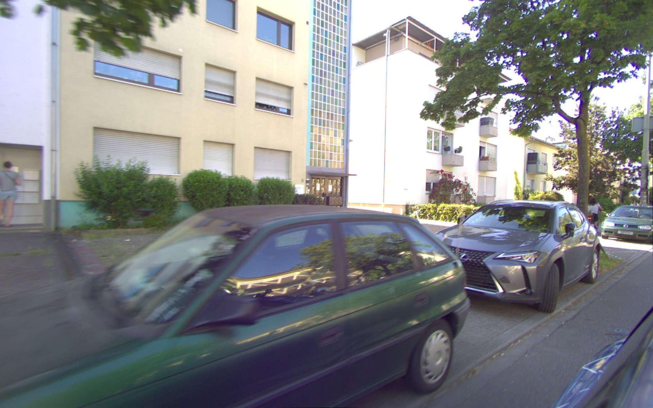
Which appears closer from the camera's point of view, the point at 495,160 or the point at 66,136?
the point at 66,136

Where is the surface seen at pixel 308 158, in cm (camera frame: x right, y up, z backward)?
(-65, 185, -1558)

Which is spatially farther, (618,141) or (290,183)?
(618,141)

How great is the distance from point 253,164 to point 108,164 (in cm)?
505

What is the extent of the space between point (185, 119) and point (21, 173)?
4.99m

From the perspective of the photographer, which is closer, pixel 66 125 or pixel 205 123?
pixel 66 125

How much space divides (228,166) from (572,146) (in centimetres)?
3405

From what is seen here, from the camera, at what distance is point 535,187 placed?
37126 millimetres

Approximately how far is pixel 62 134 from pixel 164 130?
2.80 m

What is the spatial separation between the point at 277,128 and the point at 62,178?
769cm

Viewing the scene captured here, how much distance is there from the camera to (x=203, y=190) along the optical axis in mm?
11308

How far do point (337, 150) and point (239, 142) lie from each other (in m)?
5.27

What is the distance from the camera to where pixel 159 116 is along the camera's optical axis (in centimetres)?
1141

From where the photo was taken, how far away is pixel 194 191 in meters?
11.3

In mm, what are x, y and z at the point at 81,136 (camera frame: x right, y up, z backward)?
(-7141, 1805, -10030)

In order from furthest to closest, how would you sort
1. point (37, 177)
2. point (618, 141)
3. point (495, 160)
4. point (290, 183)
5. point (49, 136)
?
point (495, 160) → point (618, 141) → point (290, 183) → point (37, 177) → point (49, 136)

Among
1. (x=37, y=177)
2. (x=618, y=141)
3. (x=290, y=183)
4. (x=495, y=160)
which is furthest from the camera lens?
(x=495, y=160)

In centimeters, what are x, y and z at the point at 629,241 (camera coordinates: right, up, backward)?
(1159, -152, -1275)

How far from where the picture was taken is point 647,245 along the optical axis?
11867mm

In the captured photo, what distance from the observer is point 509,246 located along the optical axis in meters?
4.54

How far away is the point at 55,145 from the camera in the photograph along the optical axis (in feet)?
31.6

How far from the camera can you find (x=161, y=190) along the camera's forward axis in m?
10.8

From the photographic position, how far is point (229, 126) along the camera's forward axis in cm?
1303
